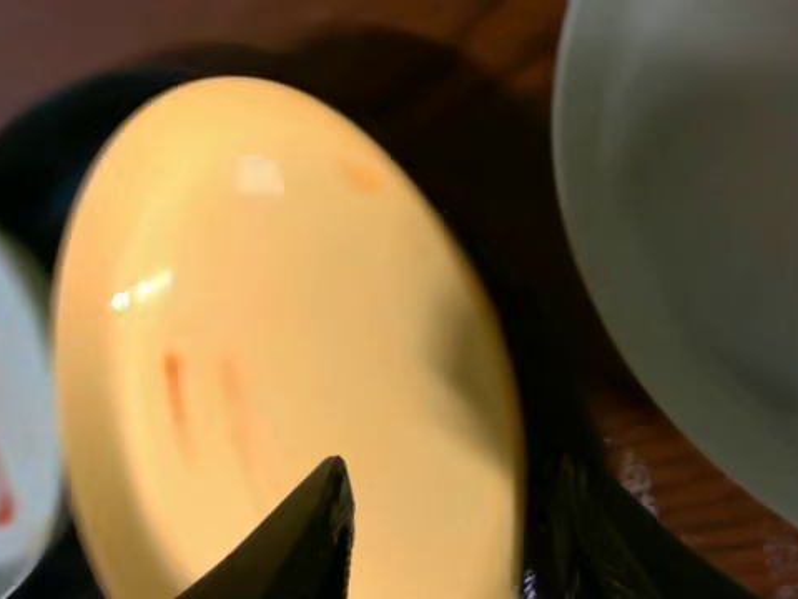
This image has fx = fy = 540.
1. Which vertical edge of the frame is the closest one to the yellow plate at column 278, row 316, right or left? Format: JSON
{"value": "left"}
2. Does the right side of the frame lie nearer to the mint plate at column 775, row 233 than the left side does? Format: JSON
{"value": "yes"}
